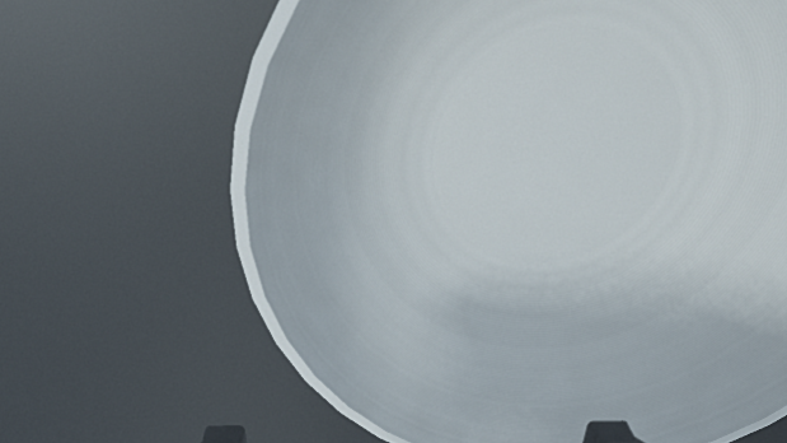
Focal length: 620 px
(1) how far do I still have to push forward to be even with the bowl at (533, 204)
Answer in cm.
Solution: 7.8 centimetres
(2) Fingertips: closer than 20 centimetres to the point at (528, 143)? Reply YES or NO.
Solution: YES
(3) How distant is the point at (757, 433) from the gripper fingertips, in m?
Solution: 0.174 metres
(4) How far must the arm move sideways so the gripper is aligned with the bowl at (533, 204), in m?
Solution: right by 0.039 metres
